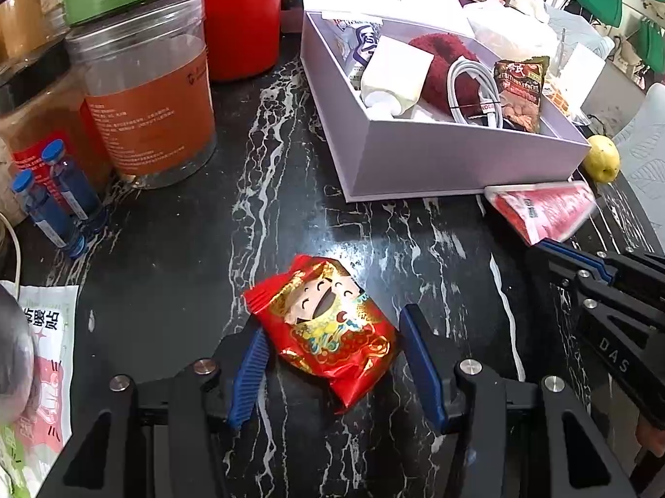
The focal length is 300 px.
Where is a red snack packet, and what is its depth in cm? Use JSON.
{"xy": [323, 324], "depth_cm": 10.4}
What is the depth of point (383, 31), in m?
0.283
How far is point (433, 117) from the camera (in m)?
0.246
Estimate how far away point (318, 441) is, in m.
0.103
